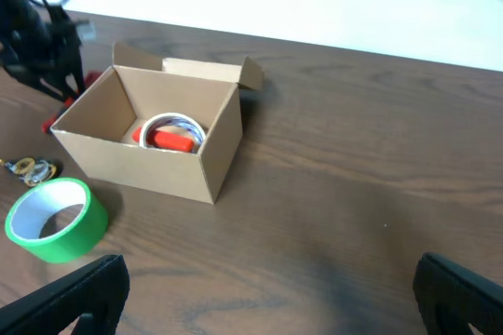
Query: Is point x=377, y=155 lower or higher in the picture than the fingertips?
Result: In the picture, point x=377, y=155 appears higher than the fingertips.
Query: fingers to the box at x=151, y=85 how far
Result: roughly 417 mm
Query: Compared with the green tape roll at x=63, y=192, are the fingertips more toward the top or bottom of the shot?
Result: The fingertips are closer to the bottom edge than the green tape roll at x=63, y=192.
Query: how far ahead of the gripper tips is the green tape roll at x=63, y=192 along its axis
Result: 255 mm forward.
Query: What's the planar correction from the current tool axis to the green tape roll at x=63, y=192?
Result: The gripper should go 260 mm to the left and 115 mm down.
